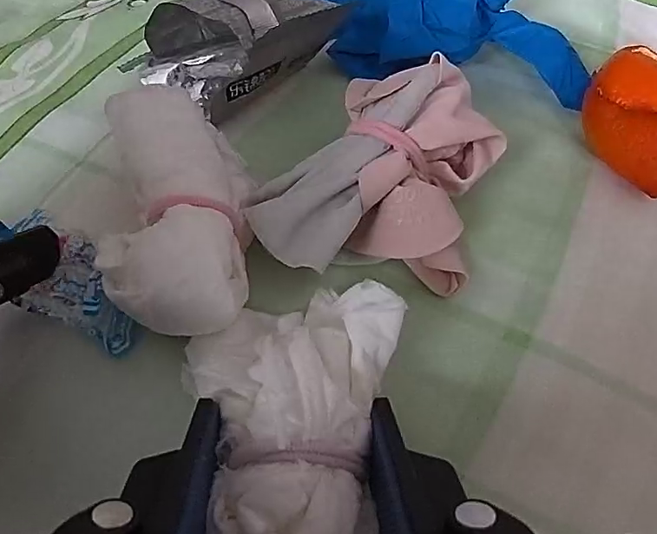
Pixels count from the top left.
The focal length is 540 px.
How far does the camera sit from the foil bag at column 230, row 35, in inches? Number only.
7
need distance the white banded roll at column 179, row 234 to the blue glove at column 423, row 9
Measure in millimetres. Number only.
130
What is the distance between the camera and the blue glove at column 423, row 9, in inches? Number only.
7
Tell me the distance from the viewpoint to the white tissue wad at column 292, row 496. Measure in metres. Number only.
0.09
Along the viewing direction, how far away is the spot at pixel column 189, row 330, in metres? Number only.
0.13
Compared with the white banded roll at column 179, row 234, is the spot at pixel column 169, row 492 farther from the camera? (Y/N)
N
